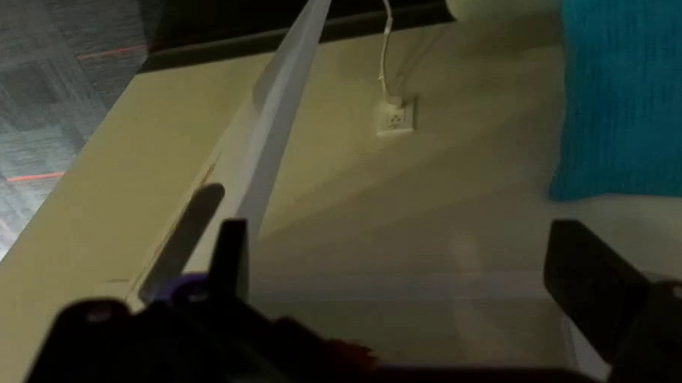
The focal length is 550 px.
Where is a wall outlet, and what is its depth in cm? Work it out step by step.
Position in the image: (396, 118)
Endpoints: (376, 117), (414, 117)
Size in the image = 414 − 376 = 38 px
True size ≈ 7.5 cm
Distance = focal length × true size / size in the image = 550 × 7.5 / 38 = 108.6 cm
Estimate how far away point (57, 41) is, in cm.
180.6
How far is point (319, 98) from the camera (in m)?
1.261
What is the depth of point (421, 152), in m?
1.015
